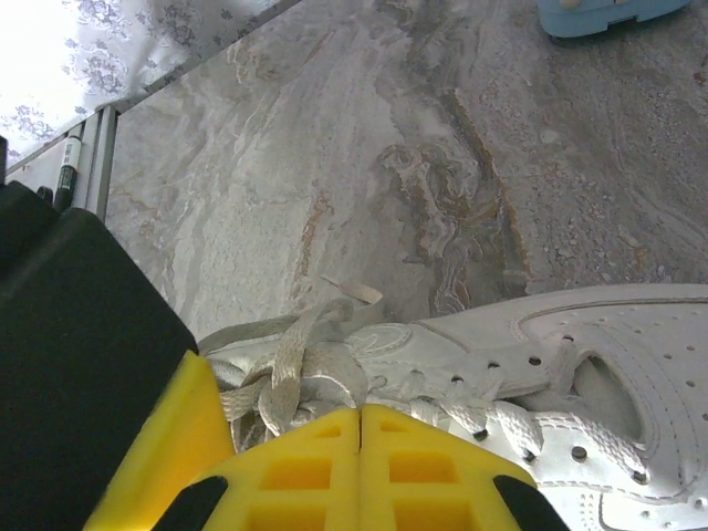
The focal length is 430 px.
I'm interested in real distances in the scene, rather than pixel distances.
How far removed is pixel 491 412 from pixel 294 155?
280 millimetres

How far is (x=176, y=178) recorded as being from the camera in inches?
16.09

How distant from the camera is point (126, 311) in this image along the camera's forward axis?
0.266 ft

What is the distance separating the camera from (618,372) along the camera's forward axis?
124mm

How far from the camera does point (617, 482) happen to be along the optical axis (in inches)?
4.44

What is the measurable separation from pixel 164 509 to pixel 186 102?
489 mm

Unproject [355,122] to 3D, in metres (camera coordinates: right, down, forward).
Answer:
(0.000, -0.114, 0.342)

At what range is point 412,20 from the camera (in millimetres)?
383

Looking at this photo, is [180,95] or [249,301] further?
[180,95]

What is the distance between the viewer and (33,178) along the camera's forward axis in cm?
53.0

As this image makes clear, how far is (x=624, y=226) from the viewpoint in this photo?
0.706 feet

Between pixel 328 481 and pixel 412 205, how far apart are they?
223mm

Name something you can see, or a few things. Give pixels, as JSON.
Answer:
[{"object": "bunched laces", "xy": [288, 371]}]

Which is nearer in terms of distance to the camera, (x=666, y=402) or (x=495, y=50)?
(x=666, y=402)

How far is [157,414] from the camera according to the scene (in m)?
0.078

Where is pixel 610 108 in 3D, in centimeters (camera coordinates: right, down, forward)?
(15.1, -9.3, 25.3)

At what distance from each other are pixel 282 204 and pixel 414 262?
12.4 cm

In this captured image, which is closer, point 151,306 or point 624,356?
point 151,306
